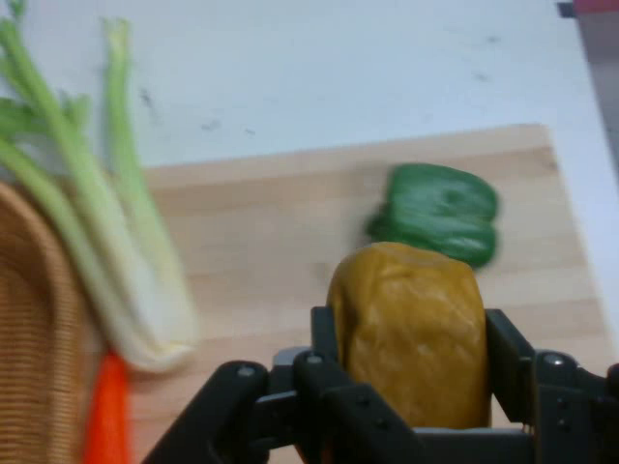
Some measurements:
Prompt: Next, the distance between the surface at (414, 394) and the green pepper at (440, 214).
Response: 24.9 cm

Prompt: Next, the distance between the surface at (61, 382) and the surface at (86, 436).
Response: 5.2 cm

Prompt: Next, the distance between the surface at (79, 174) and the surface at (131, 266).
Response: 8.4 cm

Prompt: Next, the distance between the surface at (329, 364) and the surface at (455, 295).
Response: 5.2 cm

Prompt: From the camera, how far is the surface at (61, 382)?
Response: 35.6 cm

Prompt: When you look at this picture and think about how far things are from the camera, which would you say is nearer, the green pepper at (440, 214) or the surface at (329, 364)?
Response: The surface at (329, 364)

